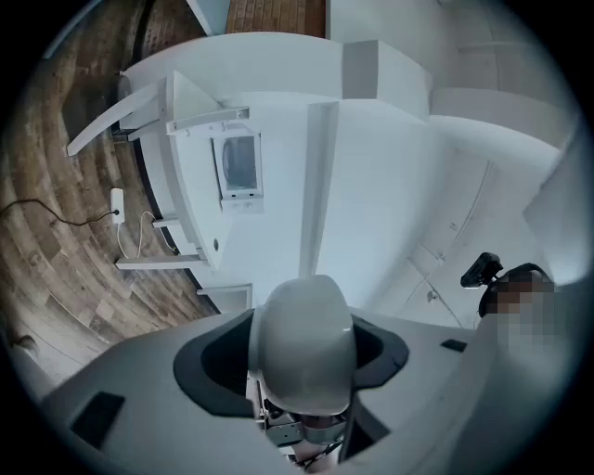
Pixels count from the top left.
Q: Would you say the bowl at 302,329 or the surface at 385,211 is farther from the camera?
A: The surface at 385,211
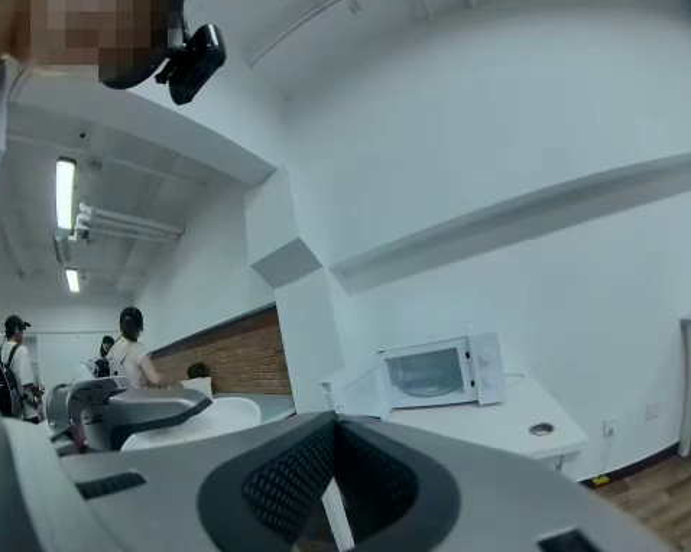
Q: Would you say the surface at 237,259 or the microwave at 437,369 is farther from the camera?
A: The surface at 237,259
